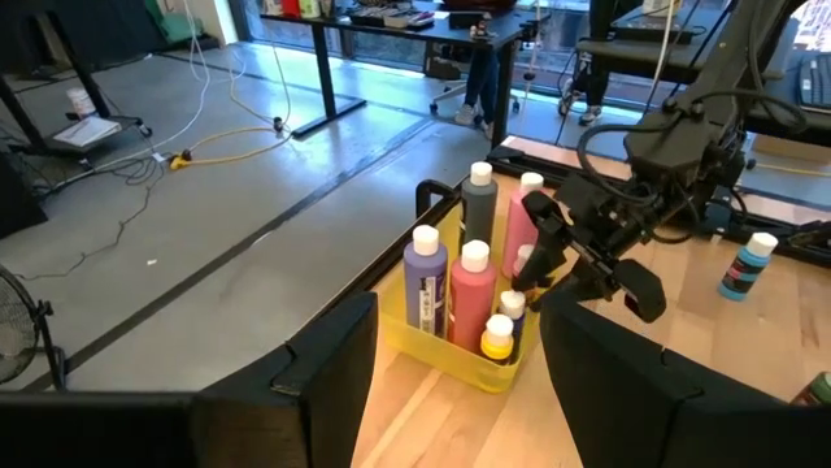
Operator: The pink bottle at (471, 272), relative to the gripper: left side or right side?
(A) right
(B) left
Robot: A
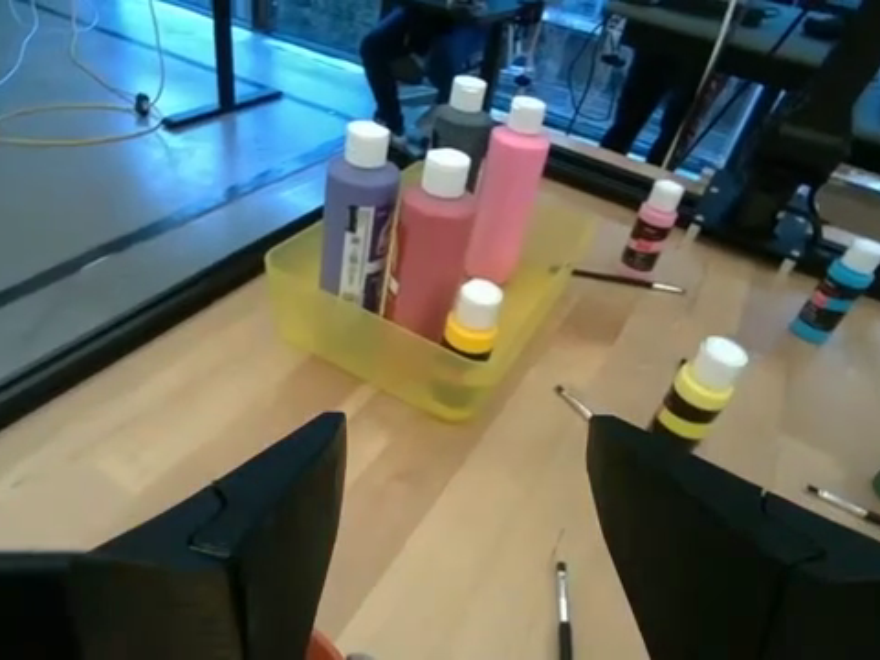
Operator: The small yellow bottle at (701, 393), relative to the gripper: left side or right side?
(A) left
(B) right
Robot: B
